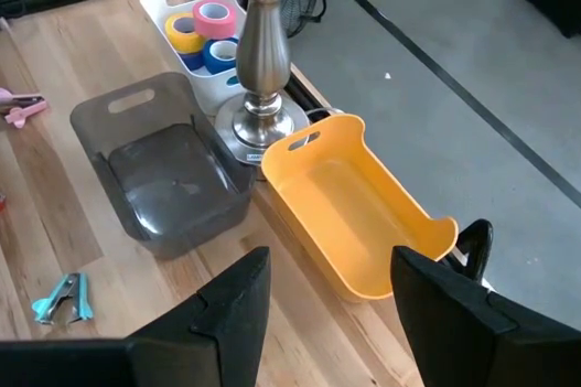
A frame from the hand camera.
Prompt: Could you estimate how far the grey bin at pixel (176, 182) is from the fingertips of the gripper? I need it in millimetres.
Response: 387

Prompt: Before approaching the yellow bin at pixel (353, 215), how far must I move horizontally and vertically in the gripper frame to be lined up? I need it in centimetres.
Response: right by 5.3, then down by 12.4

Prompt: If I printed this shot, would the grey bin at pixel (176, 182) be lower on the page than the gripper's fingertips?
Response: No.

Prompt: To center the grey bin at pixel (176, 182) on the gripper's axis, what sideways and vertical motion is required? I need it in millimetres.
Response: left by 172, then down by 84

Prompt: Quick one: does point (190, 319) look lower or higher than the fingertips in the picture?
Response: Lower.

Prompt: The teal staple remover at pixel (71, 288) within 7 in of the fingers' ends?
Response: No.

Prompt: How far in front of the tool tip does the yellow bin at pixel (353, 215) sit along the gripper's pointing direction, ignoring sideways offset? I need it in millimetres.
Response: 322

